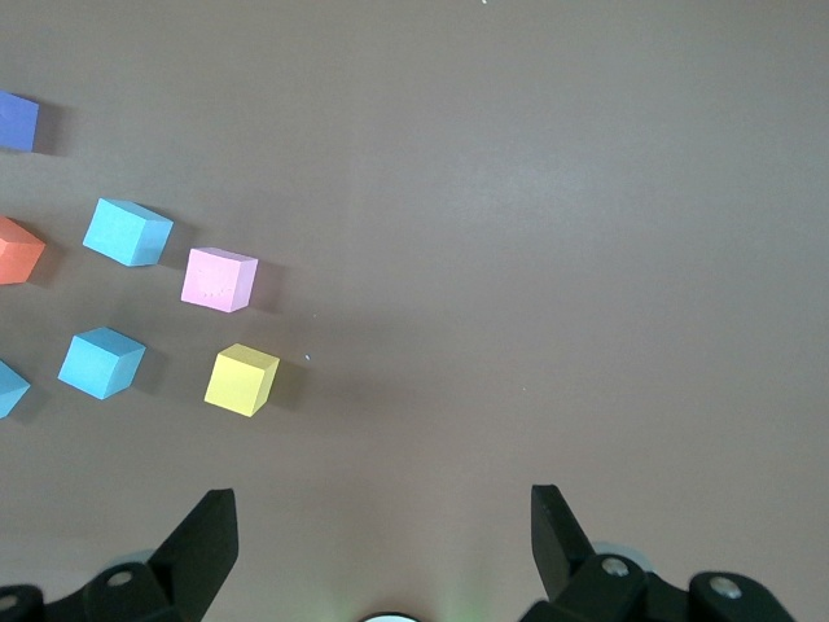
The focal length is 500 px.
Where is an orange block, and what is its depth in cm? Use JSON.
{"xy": [21, 249], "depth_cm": 60.2}
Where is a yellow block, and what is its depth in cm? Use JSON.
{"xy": [242, 375], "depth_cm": 59.5}
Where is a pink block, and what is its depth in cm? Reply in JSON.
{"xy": [220, 275], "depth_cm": 57.7}
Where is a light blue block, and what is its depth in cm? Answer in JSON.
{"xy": [13, 385], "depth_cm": 63.4}
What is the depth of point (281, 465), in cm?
67.4
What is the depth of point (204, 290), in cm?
58.0
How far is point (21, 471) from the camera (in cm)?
68.9
